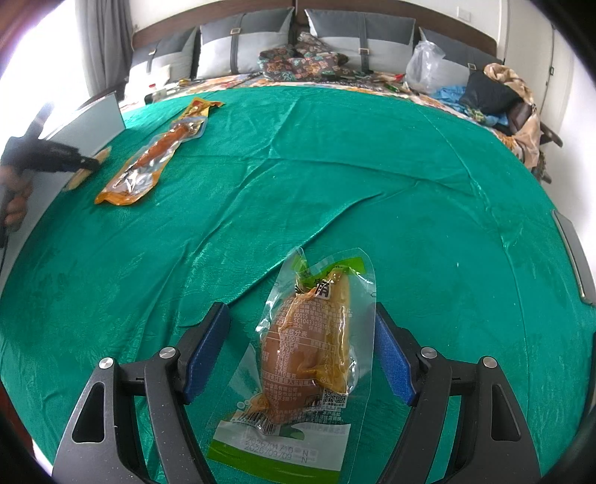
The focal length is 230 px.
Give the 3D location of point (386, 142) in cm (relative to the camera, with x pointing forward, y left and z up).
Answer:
(24.5, -11.1, 12.6)

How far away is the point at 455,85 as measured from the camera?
2.372 feet

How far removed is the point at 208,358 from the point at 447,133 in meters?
0.429

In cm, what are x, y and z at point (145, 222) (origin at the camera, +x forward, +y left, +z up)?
(16.6, 12.8, 2.0)

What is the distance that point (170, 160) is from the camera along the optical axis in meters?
0.230

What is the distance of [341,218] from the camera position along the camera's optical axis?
0.537 feet

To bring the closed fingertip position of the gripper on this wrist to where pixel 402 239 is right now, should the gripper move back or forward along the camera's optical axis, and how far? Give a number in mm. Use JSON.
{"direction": "forward", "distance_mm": 22}

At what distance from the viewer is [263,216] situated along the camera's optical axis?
0.545ft

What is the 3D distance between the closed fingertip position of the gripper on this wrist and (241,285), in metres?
0.035

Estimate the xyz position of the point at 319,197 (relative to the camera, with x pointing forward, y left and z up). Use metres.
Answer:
(0.178, -0.019, 0.039)

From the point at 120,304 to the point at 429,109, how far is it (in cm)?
59.7

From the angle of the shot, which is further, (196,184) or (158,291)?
(196,184)

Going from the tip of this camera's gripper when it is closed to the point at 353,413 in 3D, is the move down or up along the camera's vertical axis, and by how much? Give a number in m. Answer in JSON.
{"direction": "down", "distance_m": 0.043}

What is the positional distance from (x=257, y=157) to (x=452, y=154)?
0.256 m

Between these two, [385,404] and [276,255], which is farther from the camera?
[276,255]

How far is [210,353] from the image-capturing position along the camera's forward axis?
0.273 ft

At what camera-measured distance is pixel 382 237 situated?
15.2cm

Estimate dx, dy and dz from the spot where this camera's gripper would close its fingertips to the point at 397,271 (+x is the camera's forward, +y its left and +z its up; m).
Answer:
(0.006, -0.063, 0.021)

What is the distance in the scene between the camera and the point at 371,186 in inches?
7.40

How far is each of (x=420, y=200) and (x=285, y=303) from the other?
0.508ft

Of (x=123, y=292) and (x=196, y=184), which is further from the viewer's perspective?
(x=196, y=184)

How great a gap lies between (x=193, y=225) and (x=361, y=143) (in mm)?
200

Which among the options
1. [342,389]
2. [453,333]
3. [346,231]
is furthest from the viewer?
[346,231]

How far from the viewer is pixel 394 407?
8.6 centimetres

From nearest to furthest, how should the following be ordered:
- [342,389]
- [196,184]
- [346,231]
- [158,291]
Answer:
1. [342,389]
2. [158,291]
3. [346,231]
4. [196,184]

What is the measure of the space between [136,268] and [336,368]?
14.7cm

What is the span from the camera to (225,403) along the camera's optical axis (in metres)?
0.089
